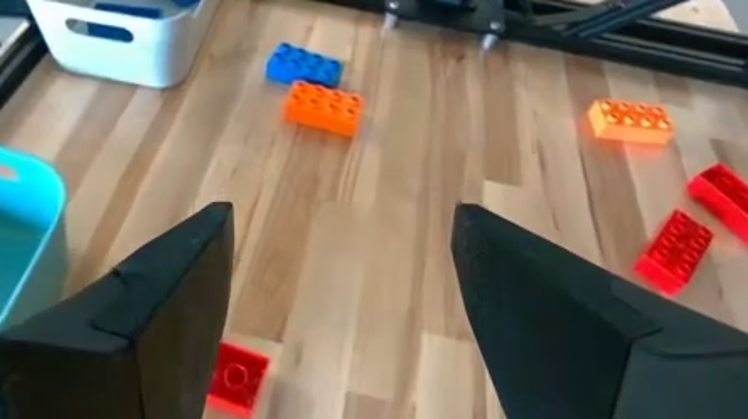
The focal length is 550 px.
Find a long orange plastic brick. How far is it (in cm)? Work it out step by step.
Location: (324, 108)
Opposite edges: (287, 99), (359, 117)
Size in pixels = √((359 - 287)² + (117 - 99)²) = 74 px
Physical size ≈ 6.2 cm
Distance from the camera = focal length × physical size / size in pixels = 550 × 6.2 / 74 = 46.1 cm
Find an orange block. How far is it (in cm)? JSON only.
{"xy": [627, 121], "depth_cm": 48.8}
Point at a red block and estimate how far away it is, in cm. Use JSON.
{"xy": [721, 190], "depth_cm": 44.5}
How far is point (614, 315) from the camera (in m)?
0.063
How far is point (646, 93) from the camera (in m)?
0.547
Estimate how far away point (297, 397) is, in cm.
32.5
